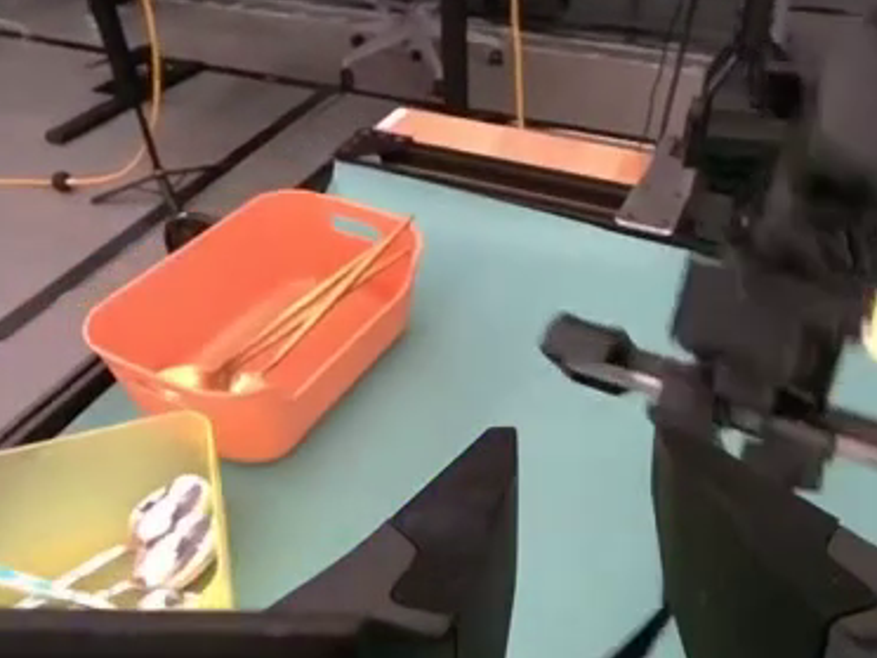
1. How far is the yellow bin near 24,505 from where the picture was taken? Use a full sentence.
From the viewpoint of this photo, the yellow bin near 24,505 is 42.4 cm away.
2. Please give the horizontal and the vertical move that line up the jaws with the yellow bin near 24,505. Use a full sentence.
The sideways and vertical offset from the gripper's axis to the yellow bin near 24,505 is 28.4 cm to the left and 18.5 cm down.
